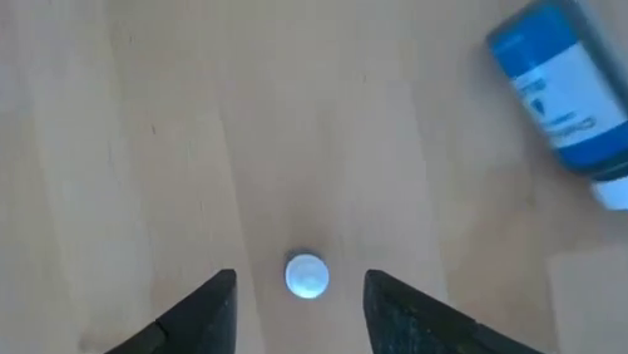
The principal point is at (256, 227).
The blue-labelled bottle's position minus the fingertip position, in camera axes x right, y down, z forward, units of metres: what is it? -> (0.119, -0.071, 0.053)
